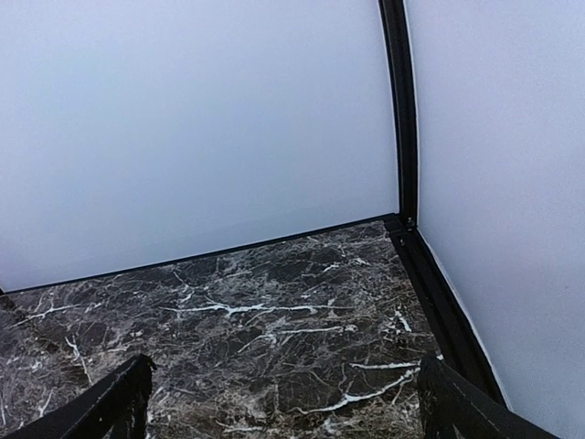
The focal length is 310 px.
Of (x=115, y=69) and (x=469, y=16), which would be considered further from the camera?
(x=115, y=69)

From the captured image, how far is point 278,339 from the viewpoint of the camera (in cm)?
41.2

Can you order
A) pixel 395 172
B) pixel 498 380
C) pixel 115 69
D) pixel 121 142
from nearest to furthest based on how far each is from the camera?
pixel 498 380 < pixel 115 69 < pixel 121 142 < pixel 395 172

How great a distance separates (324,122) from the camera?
19.62 inches

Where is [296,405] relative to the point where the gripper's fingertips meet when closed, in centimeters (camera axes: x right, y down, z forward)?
(1.4, 16.8, 23.4)

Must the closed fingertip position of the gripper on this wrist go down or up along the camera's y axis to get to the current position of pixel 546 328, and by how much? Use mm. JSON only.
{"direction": "down", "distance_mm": 51}

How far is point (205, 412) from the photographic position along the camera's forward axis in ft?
1.116

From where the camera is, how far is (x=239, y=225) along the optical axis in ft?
1.978

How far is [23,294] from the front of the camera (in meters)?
0.644

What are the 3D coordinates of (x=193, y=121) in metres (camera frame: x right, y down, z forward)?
(-0.150, -0.163, 0.485)

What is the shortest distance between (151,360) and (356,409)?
309 millimetres

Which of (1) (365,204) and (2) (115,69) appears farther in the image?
(1) (365,204)

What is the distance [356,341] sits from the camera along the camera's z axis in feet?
1.250

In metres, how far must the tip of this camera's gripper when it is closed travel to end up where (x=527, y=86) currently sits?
0.276

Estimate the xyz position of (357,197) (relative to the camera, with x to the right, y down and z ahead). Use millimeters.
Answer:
(140, -44, 581)

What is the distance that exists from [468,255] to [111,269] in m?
0.722

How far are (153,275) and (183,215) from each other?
0.141 metres

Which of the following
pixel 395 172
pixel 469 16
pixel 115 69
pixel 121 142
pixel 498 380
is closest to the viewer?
pixel 469 16

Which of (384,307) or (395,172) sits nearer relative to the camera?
(384,307)

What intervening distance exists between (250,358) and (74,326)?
1.302ft

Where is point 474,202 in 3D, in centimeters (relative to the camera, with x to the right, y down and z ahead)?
(23.6, -2.2, 33.9)

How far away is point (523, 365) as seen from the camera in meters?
0.250

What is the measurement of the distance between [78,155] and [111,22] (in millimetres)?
256

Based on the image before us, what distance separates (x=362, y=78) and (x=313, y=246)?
0.301m

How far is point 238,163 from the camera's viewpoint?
1.745 ft

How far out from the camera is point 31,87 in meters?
0.412

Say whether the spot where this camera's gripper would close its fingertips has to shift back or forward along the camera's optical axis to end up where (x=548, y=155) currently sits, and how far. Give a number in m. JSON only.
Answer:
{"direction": "forward", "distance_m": 0.093}
